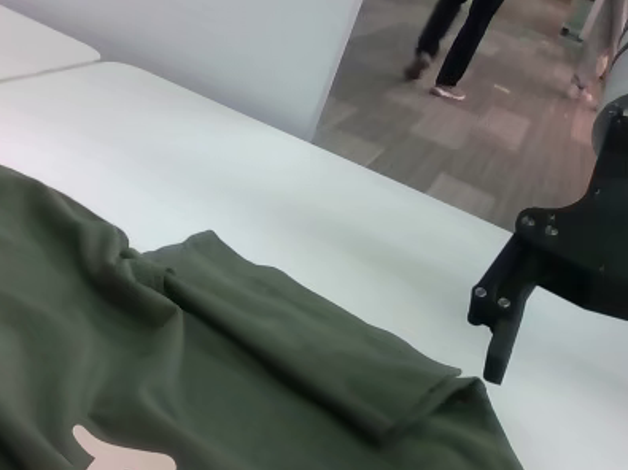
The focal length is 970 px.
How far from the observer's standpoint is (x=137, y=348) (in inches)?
17.95

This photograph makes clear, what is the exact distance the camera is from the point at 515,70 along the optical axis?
575.2cm

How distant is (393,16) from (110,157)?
5.460 m

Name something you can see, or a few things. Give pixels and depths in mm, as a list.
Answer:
- shirt (46, 339): 445 mm

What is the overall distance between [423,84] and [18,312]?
13.998 ft

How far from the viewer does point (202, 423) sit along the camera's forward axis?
0.426 m

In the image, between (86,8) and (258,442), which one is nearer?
(258,442)

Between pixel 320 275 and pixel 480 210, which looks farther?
pixel 480 210

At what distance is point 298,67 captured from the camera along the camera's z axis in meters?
0.906

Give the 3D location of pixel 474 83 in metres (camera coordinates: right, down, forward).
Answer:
(0.820, -0.775, 5.015)

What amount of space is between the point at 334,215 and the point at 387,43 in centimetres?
454.5

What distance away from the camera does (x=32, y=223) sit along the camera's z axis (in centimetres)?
54.5

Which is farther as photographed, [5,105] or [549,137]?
[549,137]

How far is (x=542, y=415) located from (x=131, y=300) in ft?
0.796

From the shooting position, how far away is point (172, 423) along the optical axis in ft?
1.336

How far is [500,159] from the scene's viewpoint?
3.859 metres

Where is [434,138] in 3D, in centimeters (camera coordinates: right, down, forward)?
(47.1, -37.5, 380.6)

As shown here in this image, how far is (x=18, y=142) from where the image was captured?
0.650 meters
